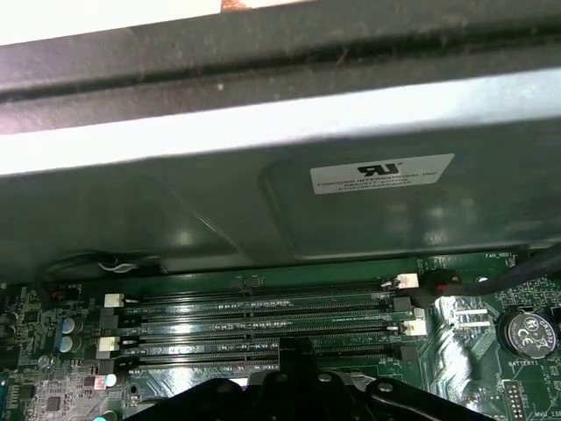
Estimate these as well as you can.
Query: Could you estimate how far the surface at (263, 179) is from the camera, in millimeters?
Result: 79mm
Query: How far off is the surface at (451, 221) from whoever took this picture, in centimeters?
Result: 12.3cm
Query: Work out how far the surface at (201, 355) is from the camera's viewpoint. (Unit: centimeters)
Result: 17.4cm
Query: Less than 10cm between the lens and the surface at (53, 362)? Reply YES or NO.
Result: NO
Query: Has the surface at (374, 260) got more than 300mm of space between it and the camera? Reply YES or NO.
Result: NO
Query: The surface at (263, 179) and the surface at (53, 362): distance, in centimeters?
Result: 17.9cm
